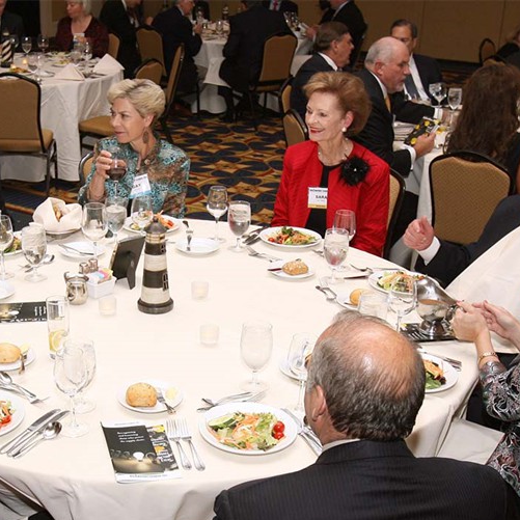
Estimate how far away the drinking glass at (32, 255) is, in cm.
291.4
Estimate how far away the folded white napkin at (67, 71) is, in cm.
685.9
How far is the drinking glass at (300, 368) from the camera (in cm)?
234.4
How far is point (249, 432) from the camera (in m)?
2.078
